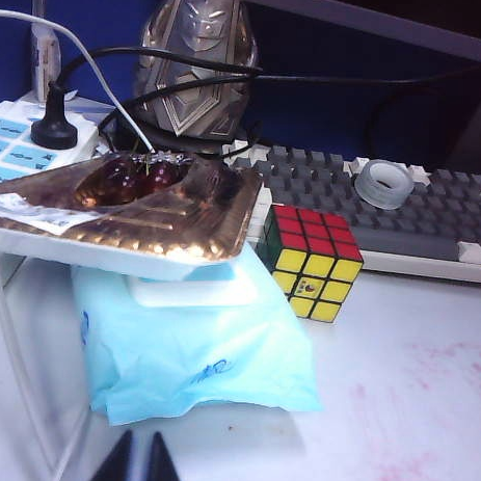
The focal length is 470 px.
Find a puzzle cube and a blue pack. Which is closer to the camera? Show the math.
Puzzle cube: pixel (308, 247), depth ≈ 31.0 cm
Blue pack: pixel (160, 359), depth ≈ 22.0 cm
Comparison: 22.0 < 31.0
Closer to the camera: blue pack
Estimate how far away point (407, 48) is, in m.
0.51
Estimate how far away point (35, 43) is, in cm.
52.5
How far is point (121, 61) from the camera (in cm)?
57.2
